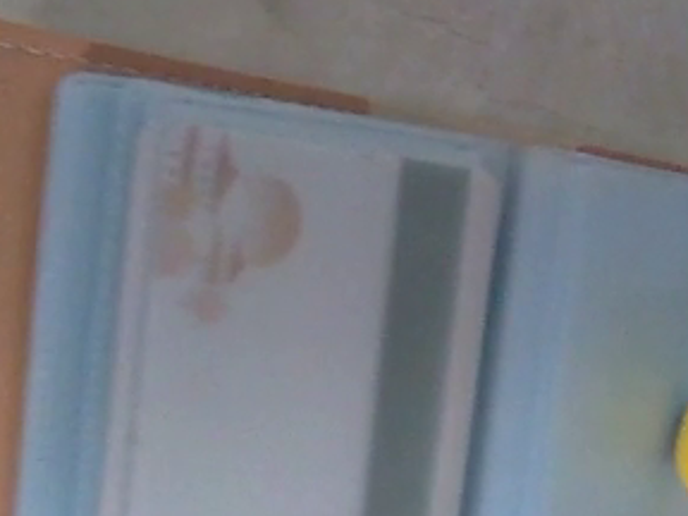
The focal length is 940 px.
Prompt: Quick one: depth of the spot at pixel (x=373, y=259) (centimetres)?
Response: 14.0

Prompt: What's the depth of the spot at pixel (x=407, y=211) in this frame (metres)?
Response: 0.142

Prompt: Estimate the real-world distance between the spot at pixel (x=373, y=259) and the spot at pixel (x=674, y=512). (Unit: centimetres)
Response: 9.0

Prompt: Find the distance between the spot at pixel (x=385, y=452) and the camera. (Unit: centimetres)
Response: 14.5

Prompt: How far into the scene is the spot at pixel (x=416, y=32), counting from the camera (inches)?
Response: 6.0

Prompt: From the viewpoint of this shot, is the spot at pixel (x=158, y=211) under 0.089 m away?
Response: no

